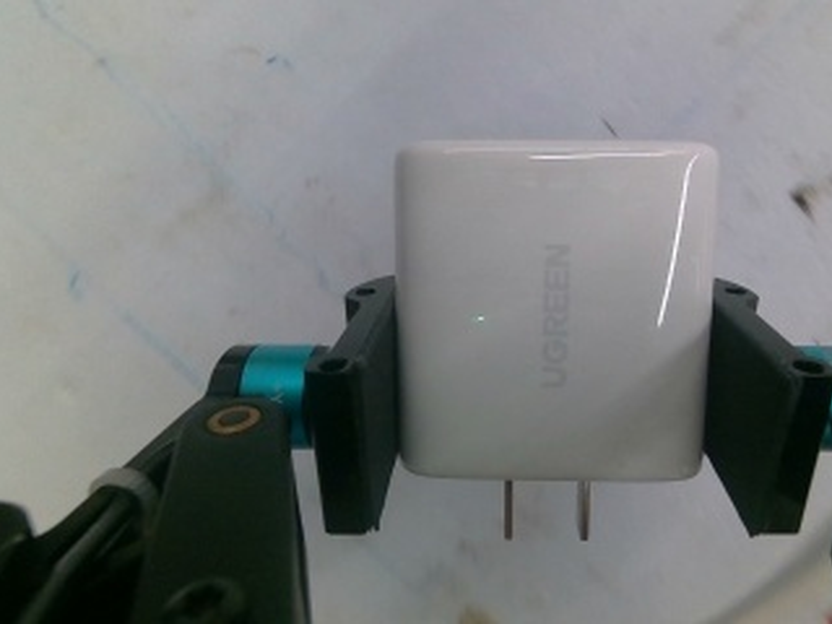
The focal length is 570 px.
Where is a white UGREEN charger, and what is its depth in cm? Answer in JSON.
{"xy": [552, 305], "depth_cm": 8.9}
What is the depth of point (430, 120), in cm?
15.9
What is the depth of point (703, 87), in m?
0.15
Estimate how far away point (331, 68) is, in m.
0.16
